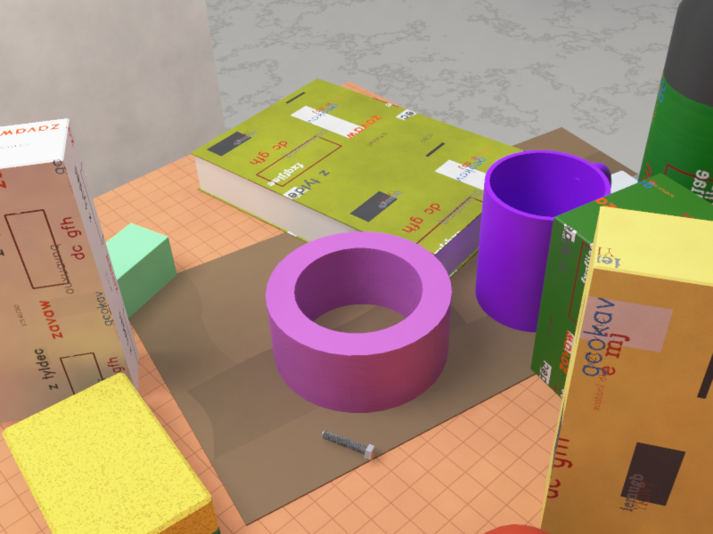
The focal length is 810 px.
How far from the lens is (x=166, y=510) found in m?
0.383

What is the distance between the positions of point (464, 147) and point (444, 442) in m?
0.255

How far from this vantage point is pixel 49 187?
38.0 cm

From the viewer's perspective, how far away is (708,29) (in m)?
0.407

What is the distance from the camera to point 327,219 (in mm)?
561

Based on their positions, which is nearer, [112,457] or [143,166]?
[112,457]

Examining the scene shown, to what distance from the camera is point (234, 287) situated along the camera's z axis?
21.81 inches

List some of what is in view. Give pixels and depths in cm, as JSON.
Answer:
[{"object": "book", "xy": [354, 171], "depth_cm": 59.7}, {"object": "bolt", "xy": [350, 444], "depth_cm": 44.2}, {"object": "mug", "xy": [525, 234], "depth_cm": 46.6}]

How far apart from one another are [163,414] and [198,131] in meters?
0.610

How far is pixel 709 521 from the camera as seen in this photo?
355mm

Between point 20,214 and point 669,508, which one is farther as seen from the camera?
point 20,214

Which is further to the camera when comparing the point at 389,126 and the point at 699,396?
the point at 389,126

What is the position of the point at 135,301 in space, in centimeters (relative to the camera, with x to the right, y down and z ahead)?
(-14.6, 2.3, 53.4)

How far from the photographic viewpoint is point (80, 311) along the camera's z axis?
0.430 meters

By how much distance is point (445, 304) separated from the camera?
1.521ft

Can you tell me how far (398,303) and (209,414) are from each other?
140mm

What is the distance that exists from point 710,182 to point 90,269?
33.8cm

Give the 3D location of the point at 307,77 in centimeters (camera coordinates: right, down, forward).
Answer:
(-15.4, -58.9, 251.5)
